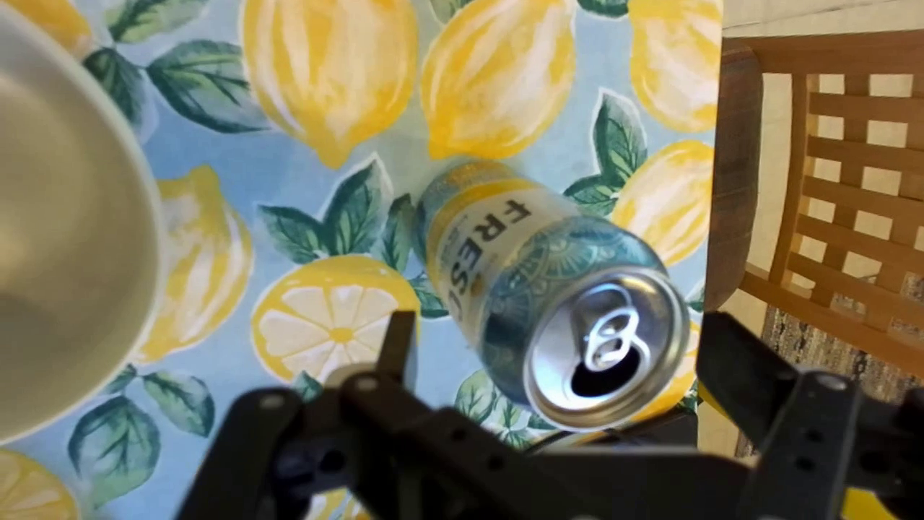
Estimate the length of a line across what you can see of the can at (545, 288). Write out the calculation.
Actual span ≈ 5.8 cm
Opposite edges: (492, 380), (589, 215)
Span in pixels = sqrt((589 - 492)^2 + (380 - 215)^2) = 191 px
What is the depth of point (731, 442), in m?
1.637
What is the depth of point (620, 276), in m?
0.146
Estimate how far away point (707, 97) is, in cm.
27.4
